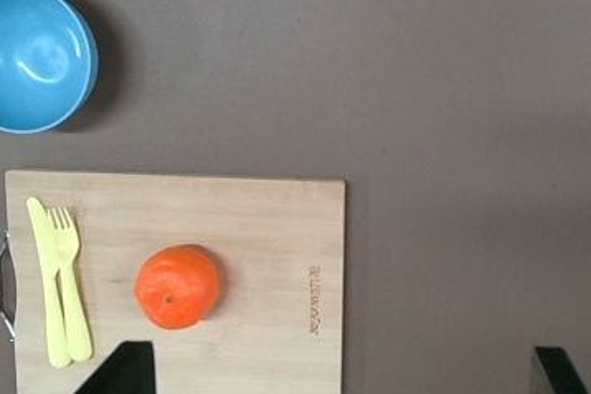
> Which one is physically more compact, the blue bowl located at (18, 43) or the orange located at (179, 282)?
the orange
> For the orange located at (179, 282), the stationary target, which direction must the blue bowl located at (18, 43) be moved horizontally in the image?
right
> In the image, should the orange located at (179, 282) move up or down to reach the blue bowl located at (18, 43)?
up
